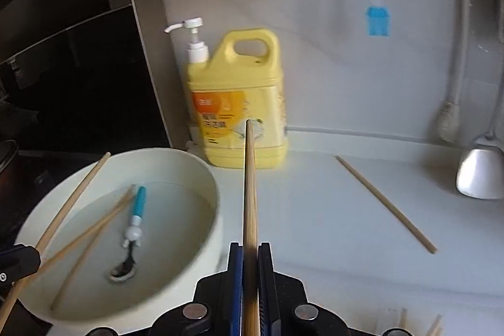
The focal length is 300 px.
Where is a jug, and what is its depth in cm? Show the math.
Pixel: (236, 98)
Opposite edges: (190, 103), (285, 97)
Size in pixels = sqrt((285 - 190)^2 + (103 - 97)^2) = 95 px
True size: about 14.0 cm
Depth = focal length * true size / size in pixels = 300 * 14.0 / 95 = 44.2 cm
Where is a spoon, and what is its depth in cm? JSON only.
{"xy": [132, 228], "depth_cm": 35.2}
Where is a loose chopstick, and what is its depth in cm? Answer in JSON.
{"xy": [386, 203], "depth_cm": 38.1}
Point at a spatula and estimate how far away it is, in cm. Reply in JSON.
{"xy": [482, 175], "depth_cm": 33.3}
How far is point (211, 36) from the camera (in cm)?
44.5
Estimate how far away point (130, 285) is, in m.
0.304
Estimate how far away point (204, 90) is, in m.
0.410
